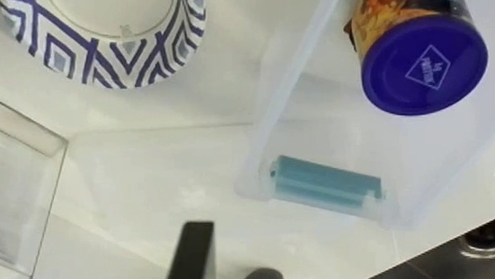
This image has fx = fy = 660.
Thinking about their actual sizes, which is smaller, the lid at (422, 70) or the patterned bowl at (122, 52)?
(A) the patterned bowl (B) the lid
(B) the lid
Relative to the lid at (422, 70), how far left/right, up/down and forward/back is the patterned bowl at (122, 52), using the camera's directions?
(A) right 22 centimeters, up 3 centimeters, forward 9 centimeters (B) right 22 centimeters, down 3 centimeters, forward 9 centimeters (C) left 22 centimeters, down 3 centimeters, forward 9 centimeters (D) left 22 centimeters, up 3 centimeters, forward 9 centimeters
(D) left 22 centimeters, up 3 centimeters, forward 9 centimeters
